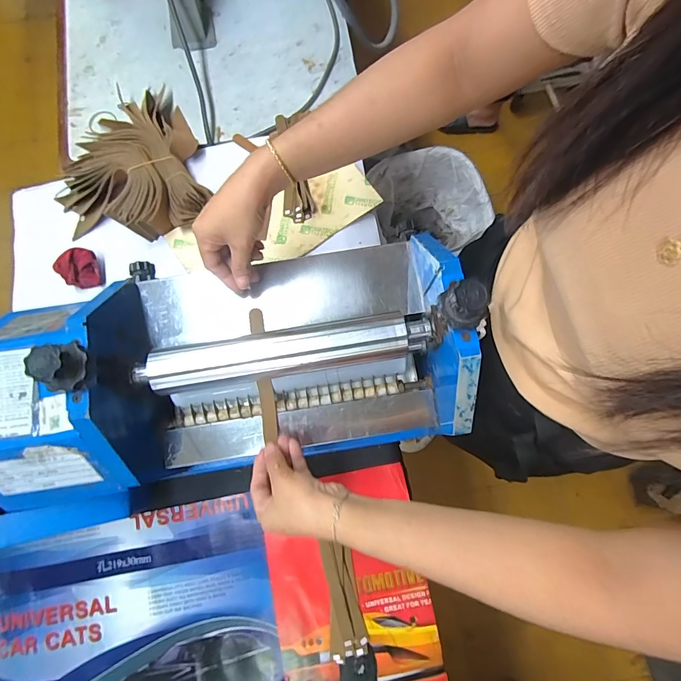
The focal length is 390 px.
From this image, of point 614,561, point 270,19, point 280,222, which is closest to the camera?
point 614,561

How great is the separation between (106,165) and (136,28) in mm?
324

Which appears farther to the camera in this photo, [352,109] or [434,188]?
[434,188]

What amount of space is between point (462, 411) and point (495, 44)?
316 mm

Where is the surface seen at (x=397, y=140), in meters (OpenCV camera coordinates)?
(0.056, -0.197, 0.387)

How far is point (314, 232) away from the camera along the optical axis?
2.016ft

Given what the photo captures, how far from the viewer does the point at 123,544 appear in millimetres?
531

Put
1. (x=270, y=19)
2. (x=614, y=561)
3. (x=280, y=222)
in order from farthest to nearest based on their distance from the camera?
(x=270, y=19) > (x=280, y=222) > (x=614, y=561)

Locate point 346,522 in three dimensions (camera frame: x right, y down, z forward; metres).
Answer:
(0.005, 0.153, 0.330)

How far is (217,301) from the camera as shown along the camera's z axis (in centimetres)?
48.8

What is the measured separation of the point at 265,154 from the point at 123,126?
15.94 inches

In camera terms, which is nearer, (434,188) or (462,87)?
(462,87)

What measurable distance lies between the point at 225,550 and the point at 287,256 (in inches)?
16.73

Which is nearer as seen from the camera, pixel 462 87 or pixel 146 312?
pixel 462 87

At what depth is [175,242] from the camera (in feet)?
1.992

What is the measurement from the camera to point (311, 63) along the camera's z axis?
691 mm

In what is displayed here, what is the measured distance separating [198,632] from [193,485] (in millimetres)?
183

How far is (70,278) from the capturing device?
1.922ft

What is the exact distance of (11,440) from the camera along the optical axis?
1.166 ft

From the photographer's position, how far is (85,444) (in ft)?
1.187

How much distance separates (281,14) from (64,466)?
0.800 metres

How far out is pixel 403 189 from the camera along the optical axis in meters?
1.210

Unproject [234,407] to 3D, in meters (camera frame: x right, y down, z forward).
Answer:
(-0.124, 0.079, 0.462)
